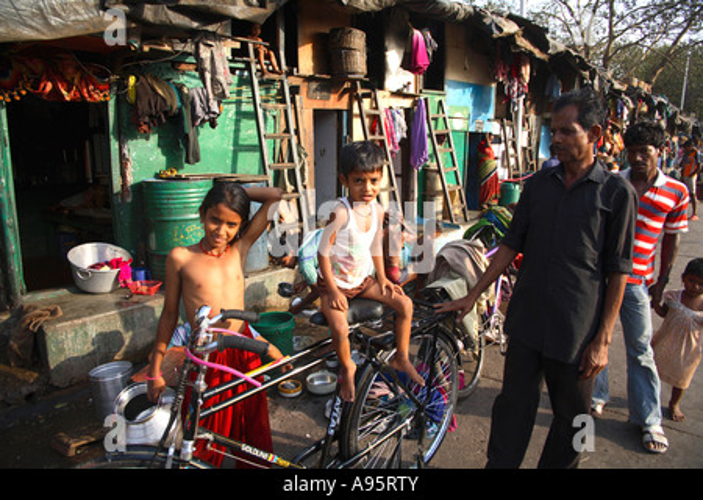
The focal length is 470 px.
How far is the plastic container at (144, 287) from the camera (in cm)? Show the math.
Edge pixels: (127, 286), (161, 286)
Real span ≈ 36.7 cm
Span in the image = 161 - 127 = 34 px
Distance from the camera = focal length · real span / span in the image = 470 · 36.7 / 34 = 507.3 cm
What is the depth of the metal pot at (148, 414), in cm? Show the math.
Edge pixels: (144, 382), (144, 446)
Real span ≈ 25.9 cm
Span in the image = 446 - 382 = 64 px
Distance from the camera = focal length · real span / span in the image = 470 · 25.9 / 64 = 190.2 cm
